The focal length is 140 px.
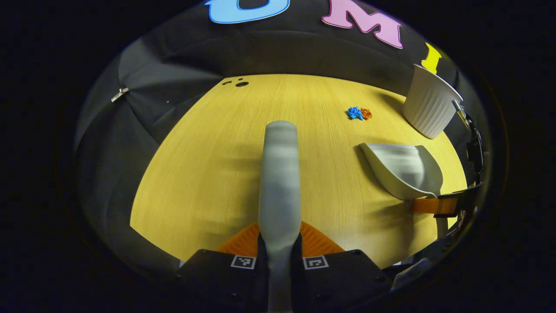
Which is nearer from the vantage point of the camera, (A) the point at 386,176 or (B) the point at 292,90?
(A) the point at 386,176

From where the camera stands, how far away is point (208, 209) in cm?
18.3

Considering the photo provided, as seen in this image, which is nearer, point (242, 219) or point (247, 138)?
point (242, 219)

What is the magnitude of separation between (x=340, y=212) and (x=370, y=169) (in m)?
0.111

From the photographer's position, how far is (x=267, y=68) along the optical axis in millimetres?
474

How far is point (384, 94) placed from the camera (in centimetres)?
40.9

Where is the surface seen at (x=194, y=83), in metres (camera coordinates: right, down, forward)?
(-0.397, -0.411, 0.484)

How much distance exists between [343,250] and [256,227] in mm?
82

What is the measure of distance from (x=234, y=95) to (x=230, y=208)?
38.7 cm

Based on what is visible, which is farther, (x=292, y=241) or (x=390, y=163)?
(x=390, y=163)

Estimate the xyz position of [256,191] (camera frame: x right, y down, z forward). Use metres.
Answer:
(-0.032, 0.056, 0.201)

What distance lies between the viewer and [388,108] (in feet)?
1.126

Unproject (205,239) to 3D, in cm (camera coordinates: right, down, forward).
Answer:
(-10.6, 13.5, 15.2)

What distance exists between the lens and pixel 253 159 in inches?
9.33

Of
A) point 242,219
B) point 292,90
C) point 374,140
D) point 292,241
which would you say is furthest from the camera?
point 292,90

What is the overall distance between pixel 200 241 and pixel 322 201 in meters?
0.200

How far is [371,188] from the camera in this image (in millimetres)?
192

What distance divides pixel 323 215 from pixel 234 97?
43.1 cm

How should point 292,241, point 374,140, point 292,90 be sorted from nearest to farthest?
point 292,241 < point 374,140 < point 292,90

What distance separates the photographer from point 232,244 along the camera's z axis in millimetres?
86

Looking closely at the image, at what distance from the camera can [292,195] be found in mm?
112

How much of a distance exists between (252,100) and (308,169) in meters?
0.280

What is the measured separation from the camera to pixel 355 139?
0.259m
